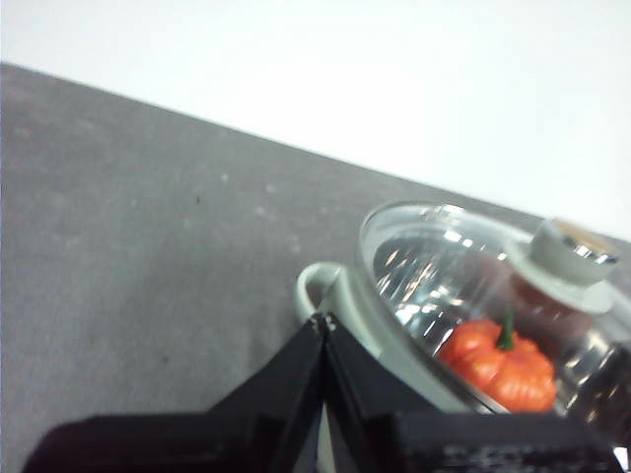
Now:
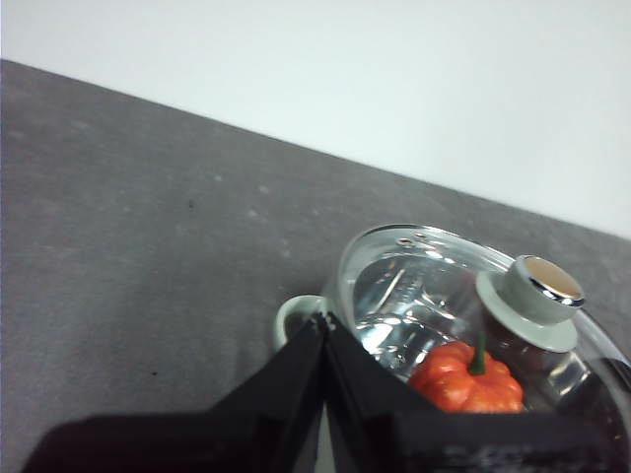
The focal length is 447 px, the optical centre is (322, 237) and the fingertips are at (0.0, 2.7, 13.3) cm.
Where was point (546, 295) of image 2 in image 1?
[578, 254]
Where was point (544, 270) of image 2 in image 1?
[575, 229]
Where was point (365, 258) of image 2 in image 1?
[381, 235]
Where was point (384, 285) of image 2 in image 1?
[400, 271]
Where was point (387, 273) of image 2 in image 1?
[404, 259]
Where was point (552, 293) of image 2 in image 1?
[586, 251]
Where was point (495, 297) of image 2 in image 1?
[526, 260]
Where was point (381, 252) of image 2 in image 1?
[397, 231]
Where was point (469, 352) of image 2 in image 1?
[496, 329]
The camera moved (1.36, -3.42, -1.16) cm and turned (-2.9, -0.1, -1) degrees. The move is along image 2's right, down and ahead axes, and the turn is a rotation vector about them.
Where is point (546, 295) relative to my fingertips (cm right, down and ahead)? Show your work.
Match in image 1: (578, 254)
Lens distortion: small
With the camera's turn undone = (578, 254) rotated by (2.9, 0.1, 1) degrees = (579, 236)
Disparity in y = 236 - 295 = -59 px
Pixels from centre = 236 - 237 = -1 px
Depth = (focal length × move down - pixels from centre × move ahead) / disparity = (447 × (-3.42) - (-1) × (-1.16)) / (-59) = (-1528.74 - 1.16) / (-59) = -1529.9 / (-59) = 25.9 cm
Right of the camera ≈ 12.8 cm
Down from the camera ≈ 3.4 cm
From the fingertips = (right, down, depth) - fingertips = (12.8, 3.4, 25.9) - (0.0, 2.7, 13.3) = (12.8, 0.7, 12.6) cm
Is that point where the fingertips would close? no
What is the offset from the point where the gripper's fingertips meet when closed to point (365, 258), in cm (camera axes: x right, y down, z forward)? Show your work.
Match in image 1: (381, 235)
Lens distortion: small
With the camera's turn undone = (381, 235) rotated by (2.9, 0.1, 1) degrees = (382, 213)
Disparity in y = 213 - 258 = -45 px
Pixels from centre = 213 - 237 = -24 px
Depth = (focal length × move down - pixels from centre × move ahead) / disparity = (447 × (-3.42) - (-24) × (-1.16)) / (-45) = (-1528.74 - 27.84) / (-45) = -1556.58 / (-45) = 34.6 cm
Right of the camera = (x - centre x) × depth / focal length = (365 - 322) × 34.6 / 447 = 3.3 cm
Down from the camera = (y - centre y) × depth / focal length = (258 - 237) × 34.6 / 447 = 1.6 cm
From the fingertips = (right, down, depth) - fingertips = (3.3, 1.6, 34.6) - (0.0, 2.7, 13.3) = (3.3, -1.1, 21.3) cm
Is that point where the fingertips would close? no
